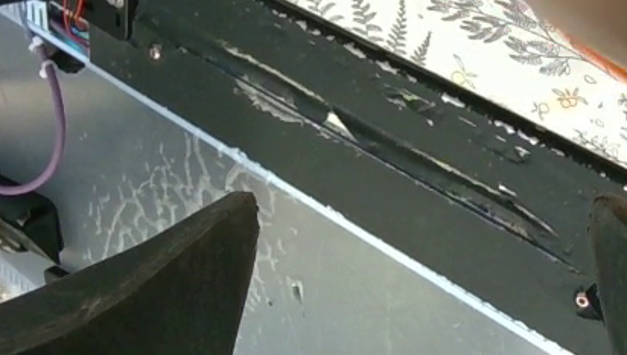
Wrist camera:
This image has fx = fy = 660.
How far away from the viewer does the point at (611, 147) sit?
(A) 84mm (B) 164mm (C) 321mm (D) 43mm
C
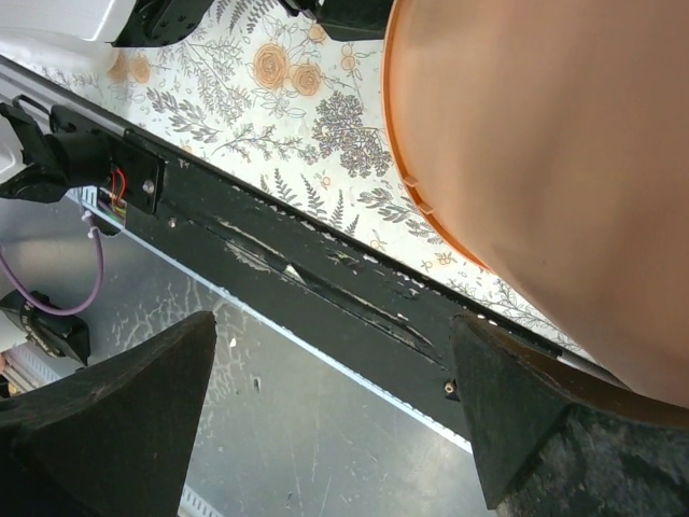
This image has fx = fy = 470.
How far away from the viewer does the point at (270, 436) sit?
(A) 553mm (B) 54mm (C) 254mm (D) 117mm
A
